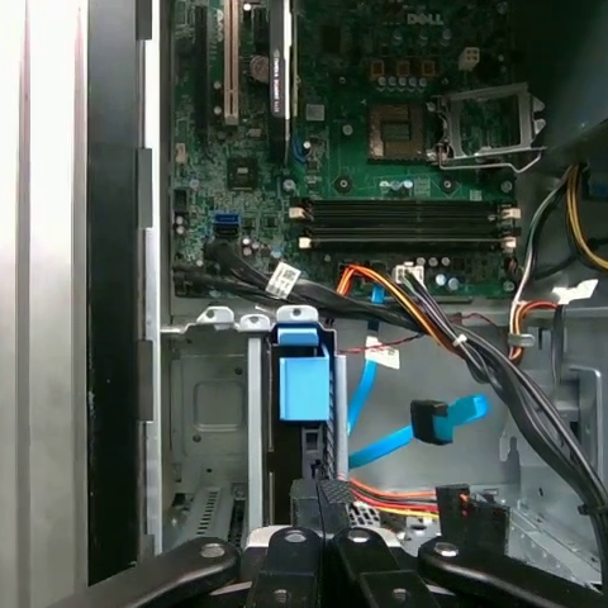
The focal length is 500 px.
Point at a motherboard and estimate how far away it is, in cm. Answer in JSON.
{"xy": [348, 132], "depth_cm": 35.4}
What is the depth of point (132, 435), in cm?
19.1
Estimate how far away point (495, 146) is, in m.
0.356
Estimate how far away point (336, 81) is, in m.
0.357
